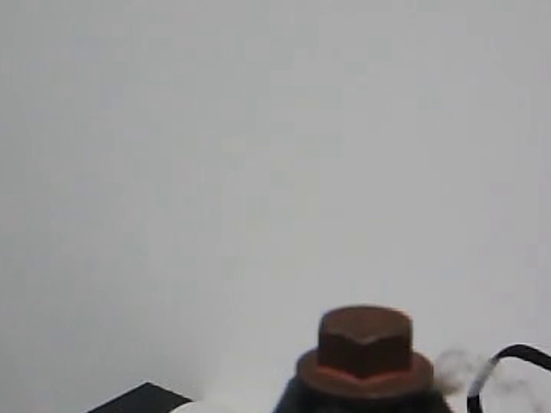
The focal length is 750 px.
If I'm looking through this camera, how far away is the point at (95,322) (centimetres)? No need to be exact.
The range from the camera to the point at (95,322) is 87 centimetres.
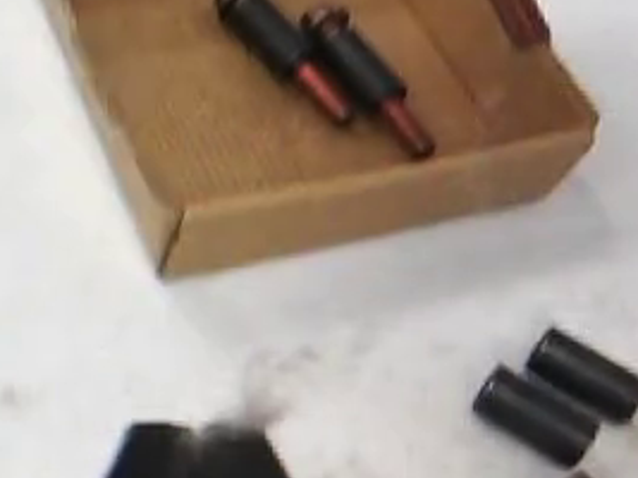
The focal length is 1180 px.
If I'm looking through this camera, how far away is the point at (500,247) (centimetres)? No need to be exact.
The range from the camera to the point at (500,247) is 42 centimetres.
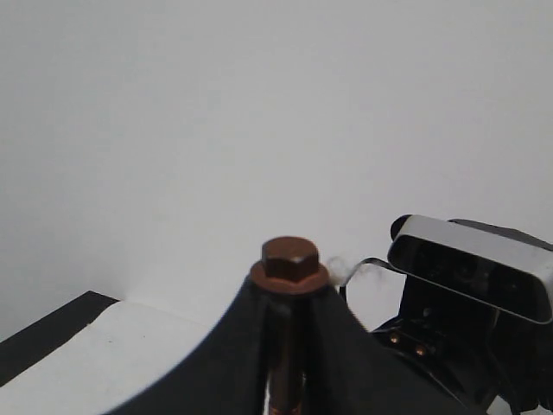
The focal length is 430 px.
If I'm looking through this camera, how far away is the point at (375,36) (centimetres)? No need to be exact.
The range from the camera to the point at (375,36) is 51 centimetres.
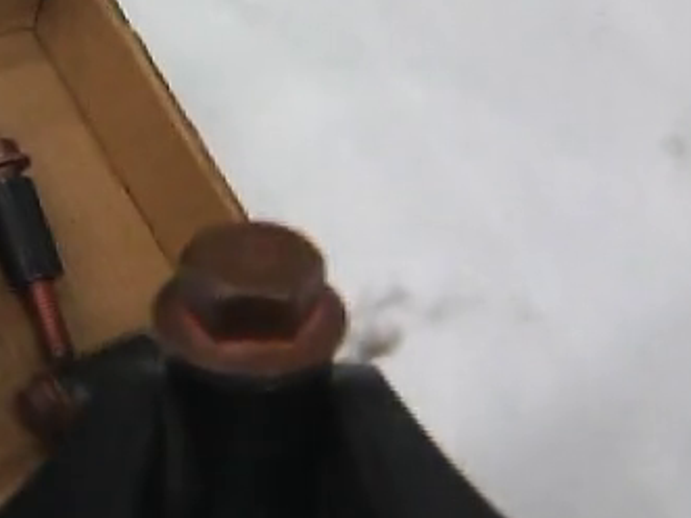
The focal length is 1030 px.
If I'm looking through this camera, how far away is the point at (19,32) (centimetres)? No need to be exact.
The range from the camera to the point at (19,32) is 36 centimetres.
